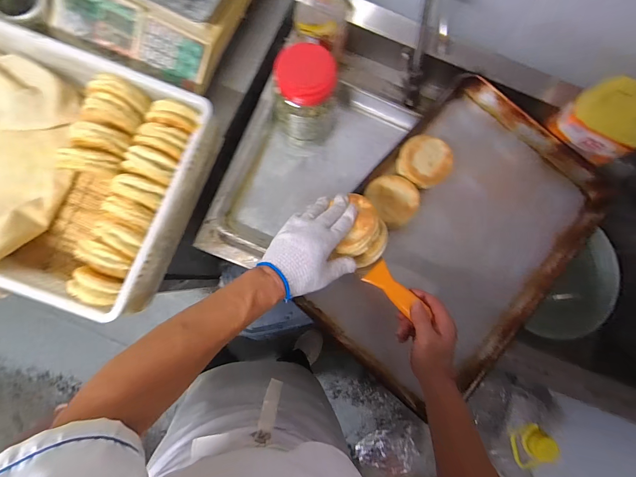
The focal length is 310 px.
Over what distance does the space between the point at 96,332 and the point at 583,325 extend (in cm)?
182.7

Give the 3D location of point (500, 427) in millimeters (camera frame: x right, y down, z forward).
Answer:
(772, 799, 1328)

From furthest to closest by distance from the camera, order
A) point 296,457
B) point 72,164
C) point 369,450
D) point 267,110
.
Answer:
point 369,450 > point 267,110 > point 72,164 > point 296,457

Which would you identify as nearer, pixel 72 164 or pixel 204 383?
pixel 72 164

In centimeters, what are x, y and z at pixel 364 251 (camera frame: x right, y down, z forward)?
(7.6, 2.1, 51.4)

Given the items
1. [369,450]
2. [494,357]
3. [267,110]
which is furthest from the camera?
[369,450]

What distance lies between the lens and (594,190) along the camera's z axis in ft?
2.138

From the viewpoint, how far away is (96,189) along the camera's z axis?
2.076ft

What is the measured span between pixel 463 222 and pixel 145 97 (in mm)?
669

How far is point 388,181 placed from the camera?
628 millimetres

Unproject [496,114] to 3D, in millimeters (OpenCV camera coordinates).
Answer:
(389, -270, 684)

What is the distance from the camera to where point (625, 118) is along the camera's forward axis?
57.7 cm

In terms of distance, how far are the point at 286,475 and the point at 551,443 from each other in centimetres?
116.0

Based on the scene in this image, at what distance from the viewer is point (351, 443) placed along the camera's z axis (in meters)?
1.445

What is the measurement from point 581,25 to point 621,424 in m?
1.295

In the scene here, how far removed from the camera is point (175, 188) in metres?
0.543

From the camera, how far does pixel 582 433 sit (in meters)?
1.234

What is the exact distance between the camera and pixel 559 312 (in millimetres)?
1075

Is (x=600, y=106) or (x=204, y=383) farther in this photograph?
(x=204, y=383)

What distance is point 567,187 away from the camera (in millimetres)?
667

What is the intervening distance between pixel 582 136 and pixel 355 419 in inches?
54.30

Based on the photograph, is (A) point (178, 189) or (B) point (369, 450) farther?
(B) point (369, 450)

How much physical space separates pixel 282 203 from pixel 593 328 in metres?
1.020
